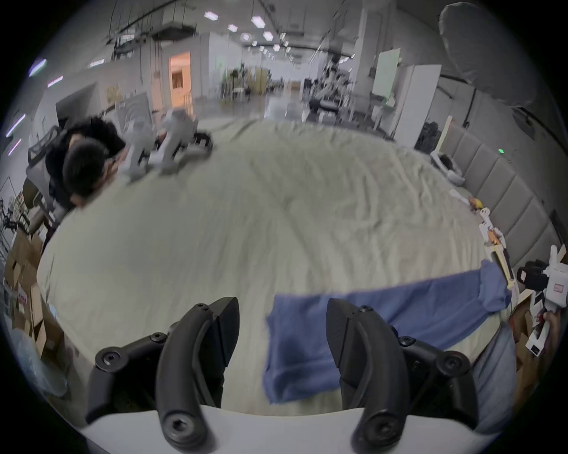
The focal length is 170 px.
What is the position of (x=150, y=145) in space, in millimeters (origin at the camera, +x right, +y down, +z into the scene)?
(-461, -286, 412)

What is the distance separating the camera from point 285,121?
2.681ft

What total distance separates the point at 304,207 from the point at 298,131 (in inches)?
21.11

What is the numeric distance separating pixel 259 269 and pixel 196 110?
5545 millimetres

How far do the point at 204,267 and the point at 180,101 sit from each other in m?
7.439

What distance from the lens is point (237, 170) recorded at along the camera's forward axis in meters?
0.418

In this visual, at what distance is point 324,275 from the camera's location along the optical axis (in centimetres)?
24.3

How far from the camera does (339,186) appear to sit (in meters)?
0.402

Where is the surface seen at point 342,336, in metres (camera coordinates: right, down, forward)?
(0.034, 0.063, 0.081)

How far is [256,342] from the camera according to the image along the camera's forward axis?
0.571 feet

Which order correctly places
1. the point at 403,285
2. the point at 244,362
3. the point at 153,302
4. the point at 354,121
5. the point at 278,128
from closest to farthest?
the point at 244,362, the point at 153,302, the point at 403,285, the point at 278,128, the point at 354,121

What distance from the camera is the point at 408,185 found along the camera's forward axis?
1.556 ft

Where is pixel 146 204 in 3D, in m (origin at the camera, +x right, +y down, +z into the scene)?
(-0.335, -0.058, 0.320)

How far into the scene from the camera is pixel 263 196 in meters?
0.351

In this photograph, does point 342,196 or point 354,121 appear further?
point 354,121

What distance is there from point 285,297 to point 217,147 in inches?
21.75

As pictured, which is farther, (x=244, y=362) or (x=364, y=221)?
(x=364, y=221)

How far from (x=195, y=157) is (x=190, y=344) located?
568 mm

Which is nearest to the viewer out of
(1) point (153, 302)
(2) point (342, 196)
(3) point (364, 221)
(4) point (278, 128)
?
(1) point (153, 302)

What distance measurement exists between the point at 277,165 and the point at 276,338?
414mm

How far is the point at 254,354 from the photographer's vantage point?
0.164 meters

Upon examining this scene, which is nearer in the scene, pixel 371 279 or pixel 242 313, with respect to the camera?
pixel 242 313

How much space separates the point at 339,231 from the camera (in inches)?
11.93
